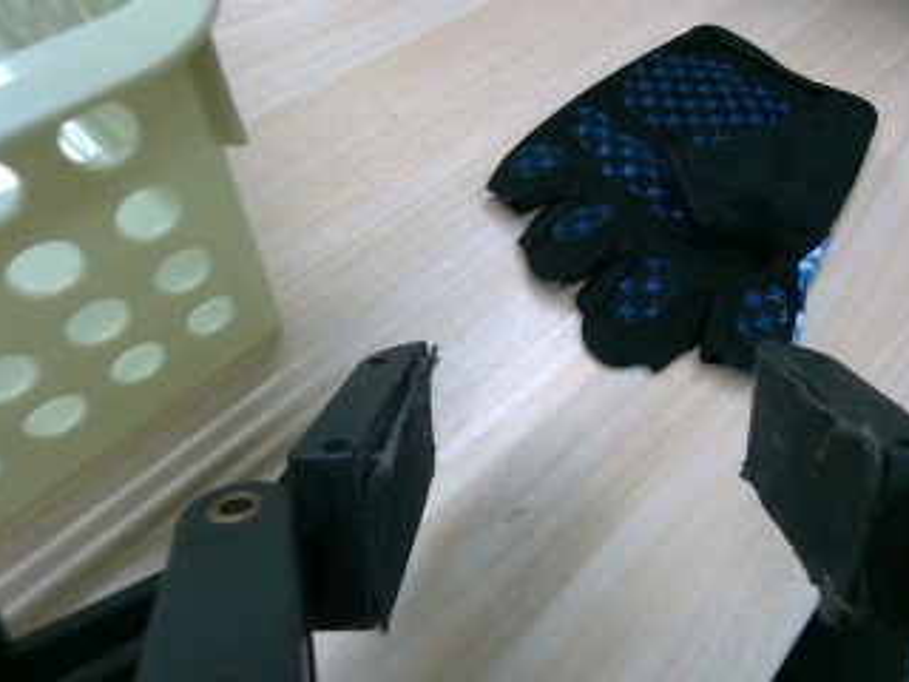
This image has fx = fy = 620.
Operator: Would a 15cm gap between the fingers be too small for the glove?
Robot: no
Operator: Toward the glove at <686, 174>, how far does the basket at <109, 302> need to go in each camera direction: left/right, up/down, forward/back? Measure in centimeters.
Robot: 10.7cm to the right / 3.8cm up / 6.5cm forward
